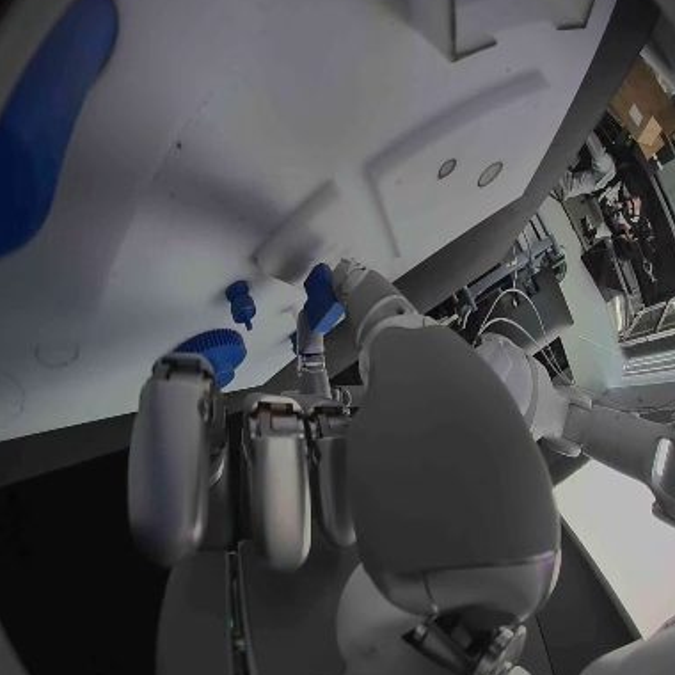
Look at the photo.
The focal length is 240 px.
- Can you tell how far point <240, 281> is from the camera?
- 12.7 centimetres
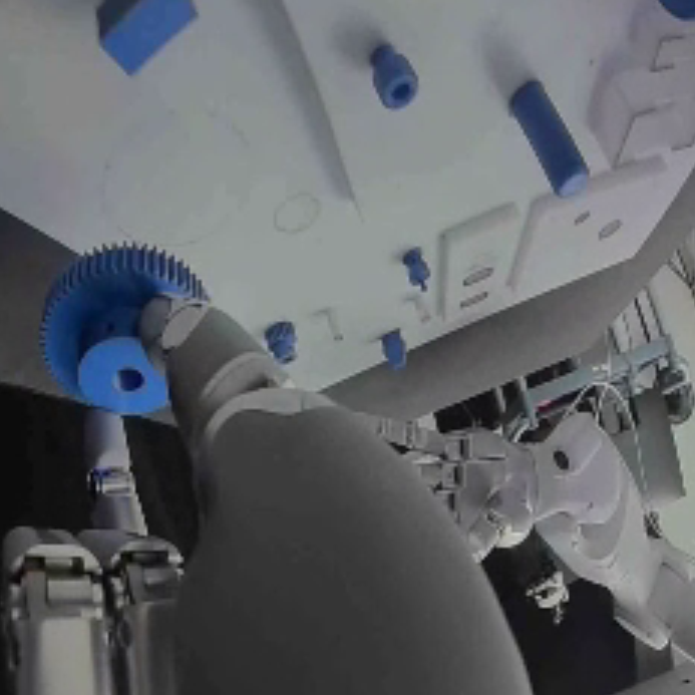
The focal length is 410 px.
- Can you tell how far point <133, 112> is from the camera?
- 12.0 centimetres
